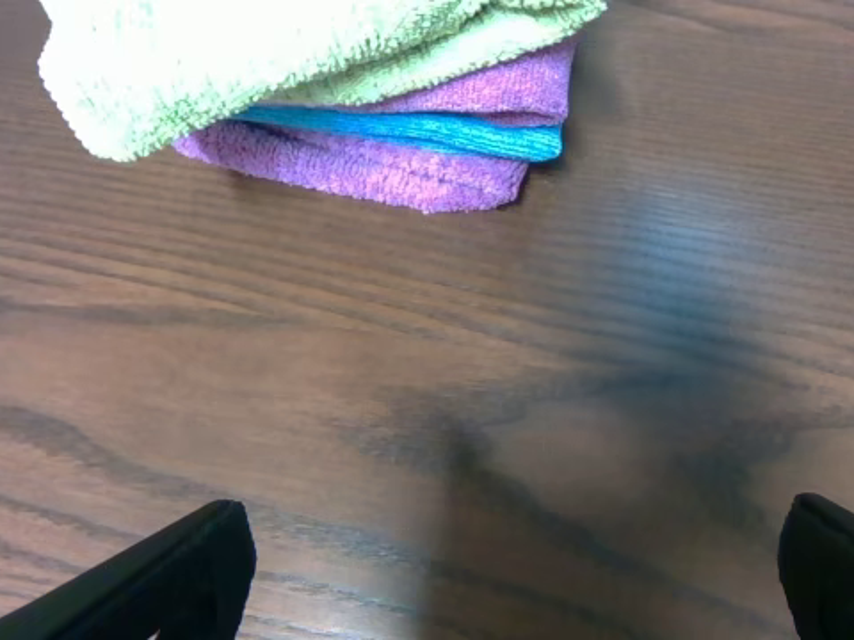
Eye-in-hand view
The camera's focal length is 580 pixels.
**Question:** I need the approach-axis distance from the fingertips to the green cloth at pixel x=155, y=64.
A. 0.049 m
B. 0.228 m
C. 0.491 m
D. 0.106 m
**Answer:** D.

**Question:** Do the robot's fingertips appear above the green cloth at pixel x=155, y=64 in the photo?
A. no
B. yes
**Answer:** A.

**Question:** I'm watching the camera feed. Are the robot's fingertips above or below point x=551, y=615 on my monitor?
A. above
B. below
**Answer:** A.

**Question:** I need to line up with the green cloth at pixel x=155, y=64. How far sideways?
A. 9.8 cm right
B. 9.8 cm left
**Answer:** B.

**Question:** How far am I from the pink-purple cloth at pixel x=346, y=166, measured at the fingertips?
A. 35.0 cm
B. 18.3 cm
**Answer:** B.

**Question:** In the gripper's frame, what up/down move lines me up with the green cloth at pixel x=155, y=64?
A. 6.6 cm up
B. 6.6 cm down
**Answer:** A.

